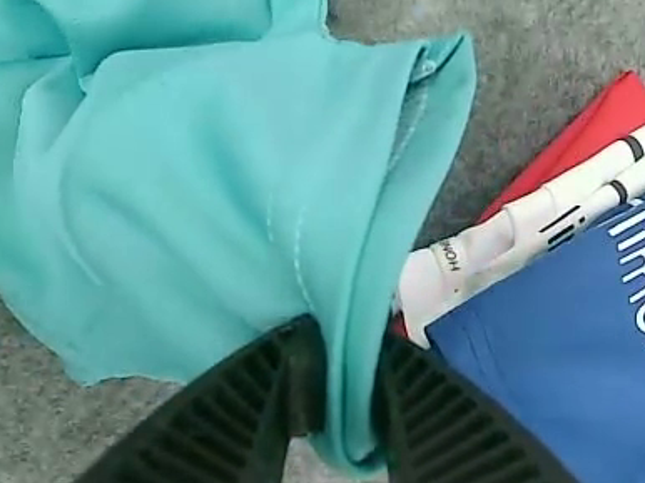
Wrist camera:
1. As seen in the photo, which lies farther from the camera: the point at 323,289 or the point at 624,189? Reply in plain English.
Of the point at 323,289 and the point at 624,189, the one sitting further away is the point at 624,189.
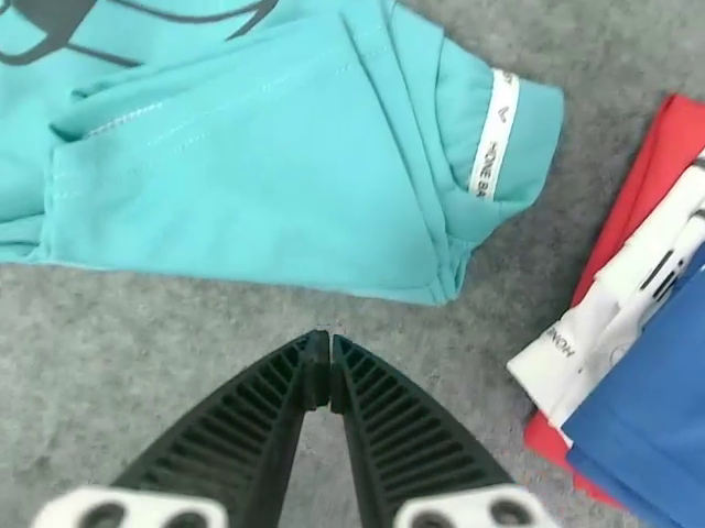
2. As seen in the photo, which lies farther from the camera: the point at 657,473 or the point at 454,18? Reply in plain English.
Of the point at 657,473 and the point at 454,18, the one sitting further away is the point at 454,18.
